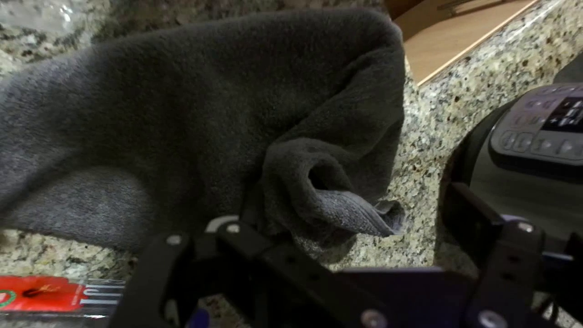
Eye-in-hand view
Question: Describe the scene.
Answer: A dark grey cloth lies partly bunched up on a speckled stone counter. An appliance with buttons and a display sits to the right, and a red item with printed markings is at the lower left. Black gripper parts are visible along the bottom edge.

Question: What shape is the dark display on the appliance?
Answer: Roughly rectangular.

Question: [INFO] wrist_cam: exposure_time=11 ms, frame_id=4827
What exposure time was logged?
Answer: The logged exposure time was 11 ms.

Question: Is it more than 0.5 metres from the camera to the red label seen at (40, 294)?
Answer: no

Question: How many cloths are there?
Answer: There is one cloth.

